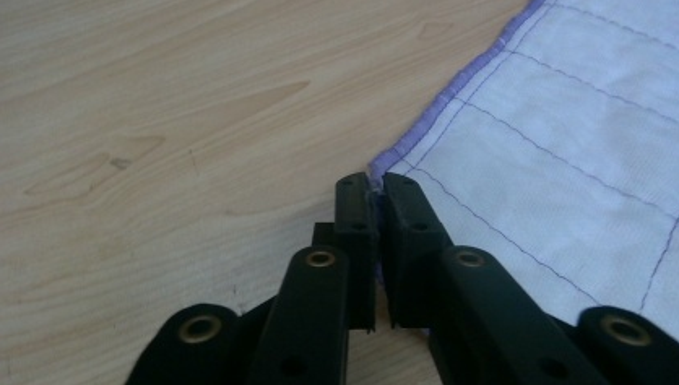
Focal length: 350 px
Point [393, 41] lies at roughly 18.3 cm from the camera.
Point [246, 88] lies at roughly 17.4 cm from the camera.
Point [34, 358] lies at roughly 12.0 cm from the camera.
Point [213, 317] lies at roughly 6.2 cm from the camera.
